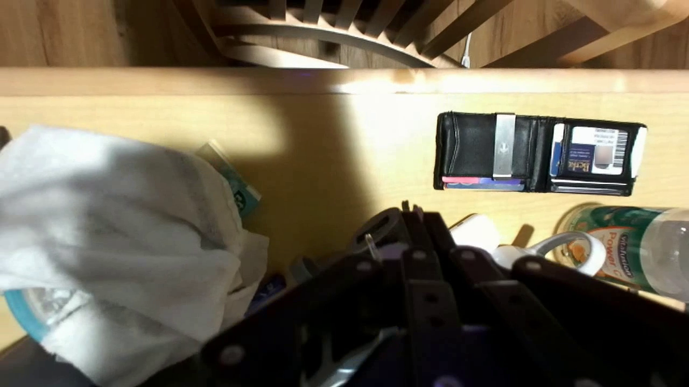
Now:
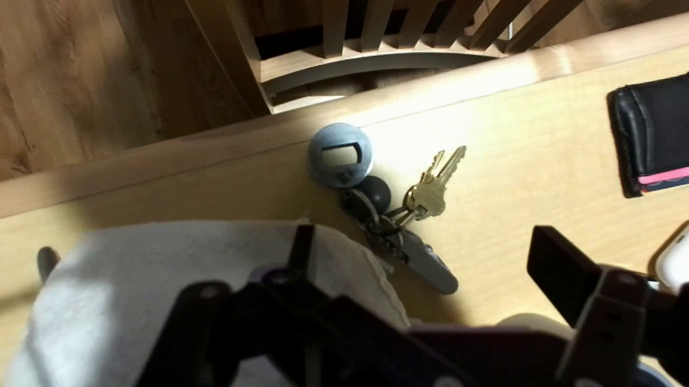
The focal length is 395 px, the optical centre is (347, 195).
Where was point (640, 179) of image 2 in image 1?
[443, 178]
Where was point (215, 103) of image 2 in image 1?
[183, 18]
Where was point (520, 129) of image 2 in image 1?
[372, 124]
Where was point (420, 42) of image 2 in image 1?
[353, 26]
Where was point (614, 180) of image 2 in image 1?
[430, 175]
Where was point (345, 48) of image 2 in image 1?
[288, 15]
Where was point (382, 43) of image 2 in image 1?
[320, 19]
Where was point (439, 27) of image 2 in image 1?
[370, 18]
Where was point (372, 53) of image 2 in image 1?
[311, 25]
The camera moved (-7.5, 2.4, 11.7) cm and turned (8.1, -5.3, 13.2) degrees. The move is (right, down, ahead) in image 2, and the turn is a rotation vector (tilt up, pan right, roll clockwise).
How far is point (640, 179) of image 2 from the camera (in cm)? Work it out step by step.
In image 1: (443, 178)
Lens distortion: small
With the camera's turn undone = (443, 178) rotated by (-8.1, 5.3, -13.2) degrees = (482, 207)
Disparity in x = 482 − 640 = -158 px
Pixels from centre = 482 − 347 = 135 px
Depth = (focal length × move right − pixels from centre × move ahead) / disparity = (395 × (-7.5) − 135 × 11.7) / (-158) = (-2962.5 − 1579.5) / (-158) = -4542 / (-158) = 28.7 cm
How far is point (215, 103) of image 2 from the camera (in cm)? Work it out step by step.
In image 1: (183, 18)
Lens distortion: small
With the camera's turn undone = (183, 18) rotated by (-8.1, 5.3, -13.2) degrees = (203, 120)
Disparity in y = 120 − 103 = 17 px
Pixels from centre = 120 − 195 = -75 px
Depth = (focal length × move down − pixels from centre × move ahead) / disparity = (395 × 2.4 − (-75) × 11.7) / 17 = (948 − (-877.5)) / 17 = 1825.5 / 17 = 107.4 cm
